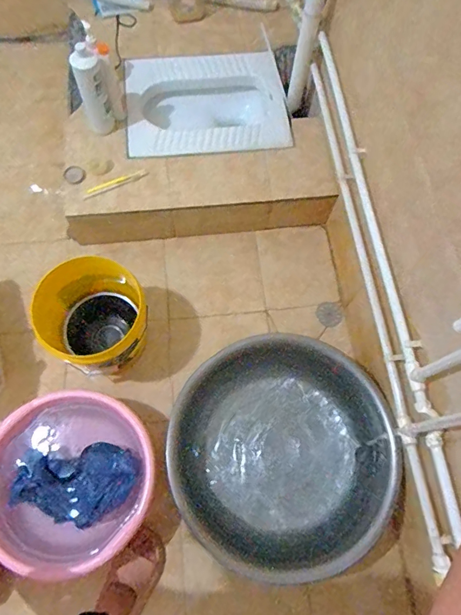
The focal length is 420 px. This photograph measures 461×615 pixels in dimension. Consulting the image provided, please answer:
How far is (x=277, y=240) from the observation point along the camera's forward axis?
1413 mm

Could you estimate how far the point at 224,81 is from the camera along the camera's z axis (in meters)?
1.481

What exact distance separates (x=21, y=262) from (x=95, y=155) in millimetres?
429

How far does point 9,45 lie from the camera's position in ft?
5.741

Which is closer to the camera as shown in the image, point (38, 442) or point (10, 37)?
point (38, 442)

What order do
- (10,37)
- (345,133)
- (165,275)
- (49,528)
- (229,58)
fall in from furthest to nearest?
(10,37)
(229,58)
(165,275)
(345,133)
(49,528)

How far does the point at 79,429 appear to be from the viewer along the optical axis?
106.7 cm

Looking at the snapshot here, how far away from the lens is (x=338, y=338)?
128.1cm

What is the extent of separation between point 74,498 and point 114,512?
0.104 metres

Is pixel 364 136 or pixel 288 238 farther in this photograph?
pixel 288 238

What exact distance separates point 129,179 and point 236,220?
34.9 centimetres

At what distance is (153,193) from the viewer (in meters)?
1.222

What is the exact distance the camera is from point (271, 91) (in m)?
1.451

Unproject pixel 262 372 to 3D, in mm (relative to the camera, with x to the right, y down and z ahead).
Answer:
(91, 185, 1196)

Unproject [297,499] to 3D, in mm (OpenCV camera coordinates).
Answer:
(172, 494, 1086)

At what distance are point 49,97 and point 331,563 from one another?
1.776 m

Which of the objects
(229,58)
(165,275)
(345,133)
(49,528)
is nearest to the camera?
(49,528)

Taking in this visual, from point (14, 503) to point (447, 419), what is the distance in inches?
38.23

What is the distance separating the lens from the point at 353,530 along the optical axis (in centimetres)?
102.2

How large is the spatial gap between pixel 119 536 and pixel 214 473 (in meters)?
0.258

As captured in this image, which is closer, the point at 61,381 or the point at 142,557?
the point at 142,557

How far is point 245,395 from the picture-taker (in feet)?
3.851

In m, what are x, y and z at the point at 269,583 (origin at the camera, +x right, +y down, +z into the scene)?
(0.098, 0.688, 1.050)
